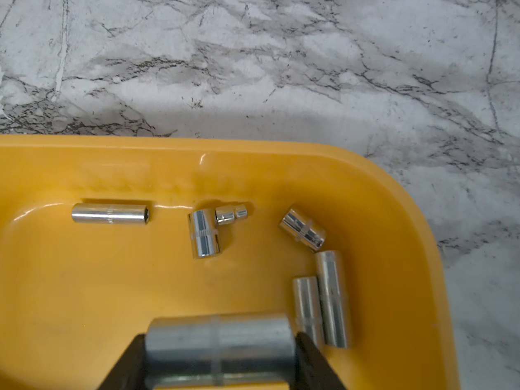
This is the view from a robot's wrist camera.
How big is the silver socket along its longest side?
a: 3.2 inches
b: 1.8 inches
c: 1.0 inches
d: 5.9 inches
b
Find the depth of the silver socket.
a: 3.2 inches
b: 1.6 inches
a
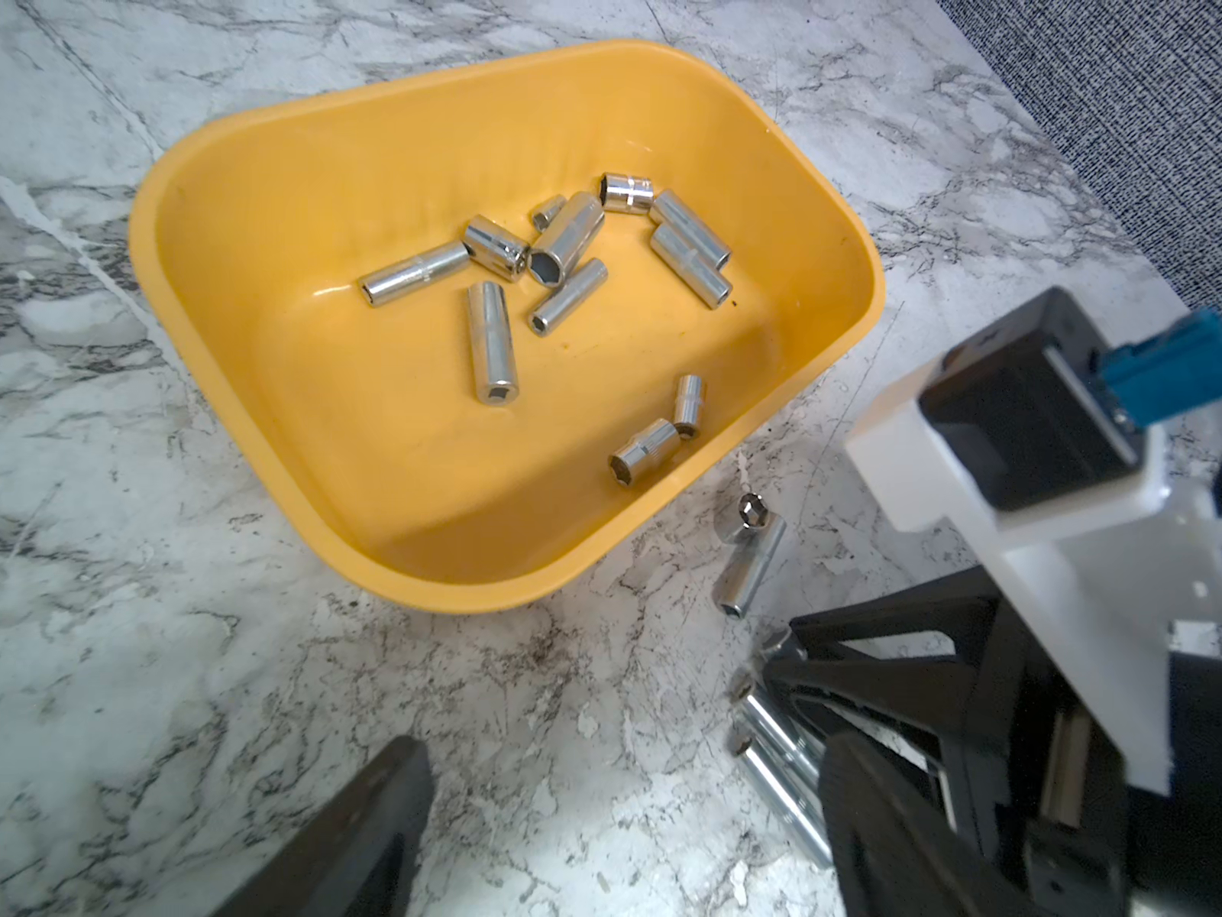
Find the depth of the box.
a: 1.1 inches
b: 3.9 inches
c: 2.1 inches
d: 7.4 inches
d
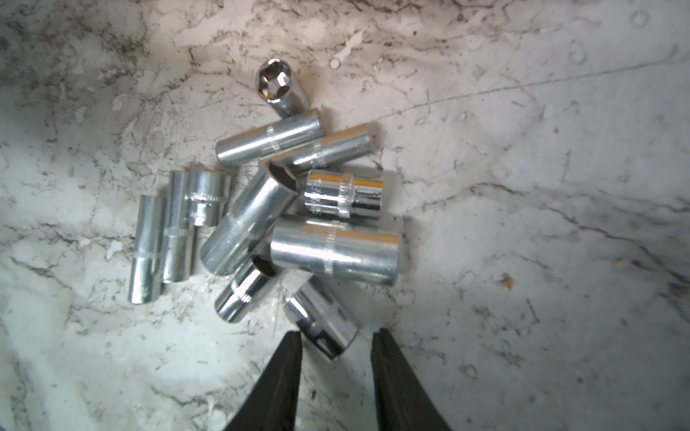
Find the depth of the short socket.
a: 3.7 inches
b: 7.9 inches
a
